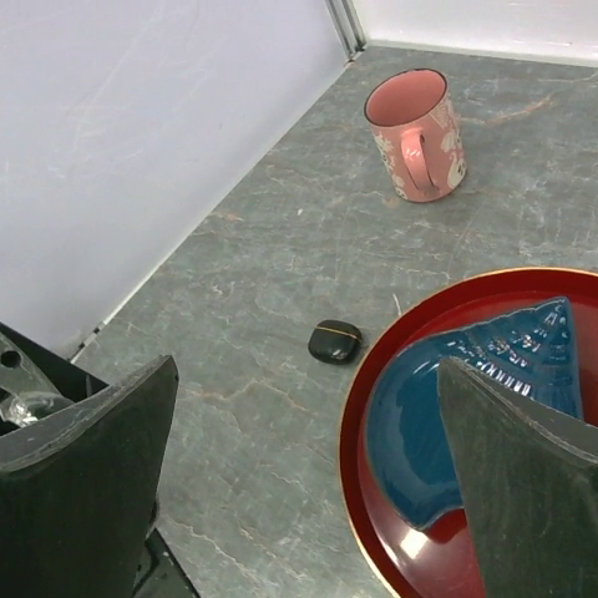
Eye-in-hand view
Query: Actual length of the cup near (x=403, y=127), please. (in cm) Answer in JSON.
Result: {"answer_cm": 13.6}
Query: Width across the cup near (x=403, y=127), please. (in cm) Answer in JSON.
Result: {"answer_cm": 8.4}
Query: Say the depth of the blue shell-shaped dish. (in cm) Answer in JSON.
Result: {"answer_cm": 39.3}
